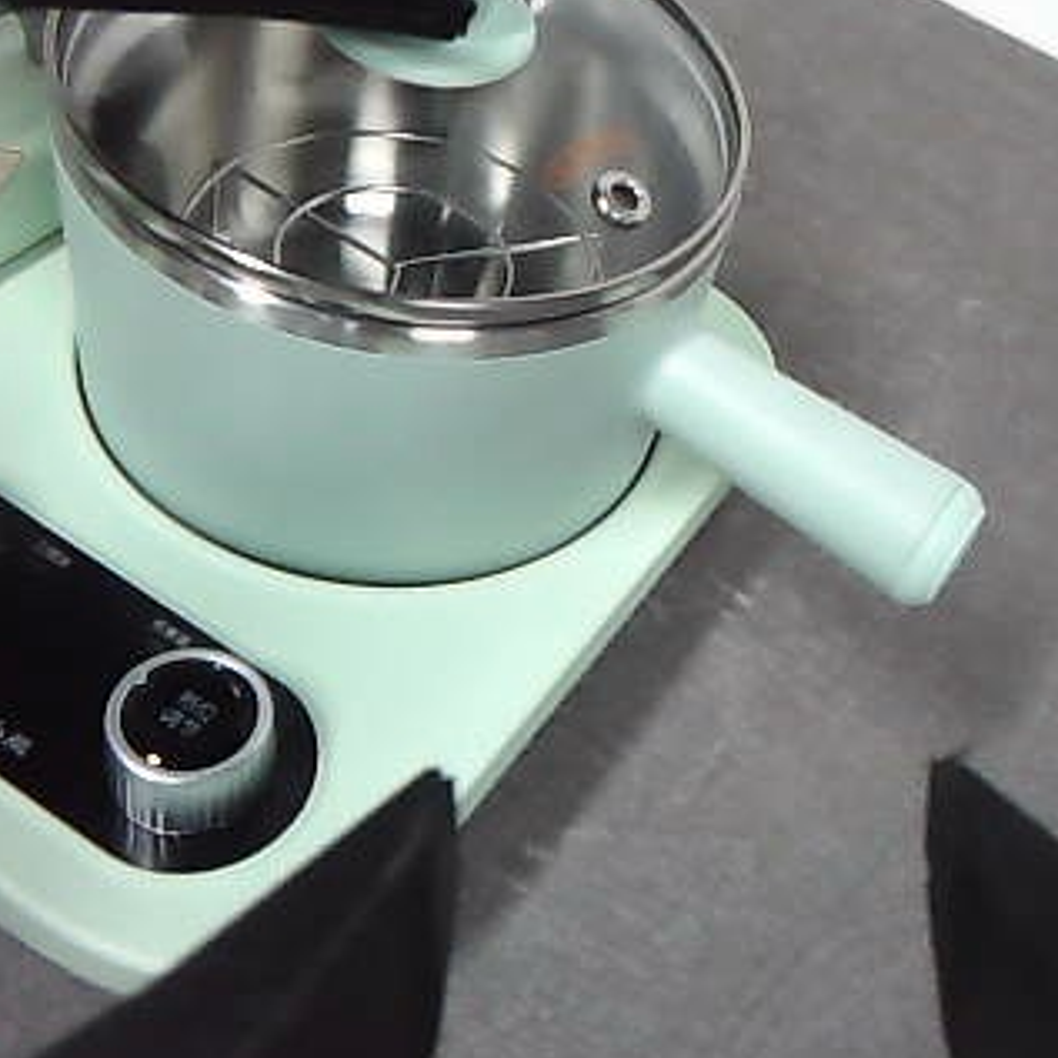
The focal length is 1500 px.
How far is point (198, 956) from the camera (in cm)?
9.0
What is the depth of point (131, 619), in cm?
33.8
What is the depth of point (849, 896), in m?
0.40
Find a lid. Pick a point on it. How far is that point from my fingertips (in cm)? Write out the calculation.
Where the fingertips would meet: pixel (699, 816), depth: about 12.3 cm
Lid: pixel (248, 201), depth: about 38.1 cm
Forward = object depth - fingertip depth = 38.1 - 12.3 = 25.8 cm
Right of the fingertips: about -11.2 cm
Down from the fingertips: about -9.4 cm
Total distance = sqrt(forward^2 + right^2 + down^2) = sqrt(25.8^2 + (-11.2)^2 + (-9.4)^2) = 29.7 cm
